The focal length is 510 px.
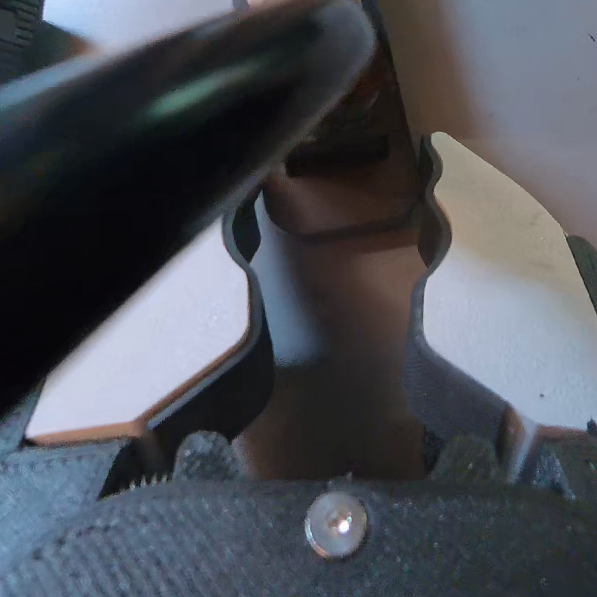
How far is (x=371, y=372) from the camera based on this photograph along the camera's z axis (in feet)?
0.467

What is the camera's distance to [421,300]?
81 mm

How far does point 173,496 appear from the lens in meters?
0.059

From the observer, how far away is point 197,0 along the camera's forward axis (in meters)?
0.146

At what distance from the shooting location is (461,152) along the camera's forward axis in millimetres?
110

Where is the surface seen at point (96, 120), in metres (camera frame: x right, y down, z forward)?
(-0.015, -0.013, 0.037)

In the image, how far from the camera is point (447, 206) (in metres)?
0.096

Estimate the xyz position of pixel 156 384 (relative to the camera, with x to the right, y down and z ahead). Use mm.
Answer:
(-18, 10, 73)

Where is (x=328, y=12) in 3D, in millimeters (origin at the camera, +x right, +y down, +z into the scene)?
(3, -31, 50)

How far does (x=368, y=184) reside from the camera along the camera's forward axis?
123 millimetres

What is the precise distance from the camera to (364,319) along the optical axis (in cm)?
14.2

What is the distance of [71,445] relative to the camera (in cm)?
6.9
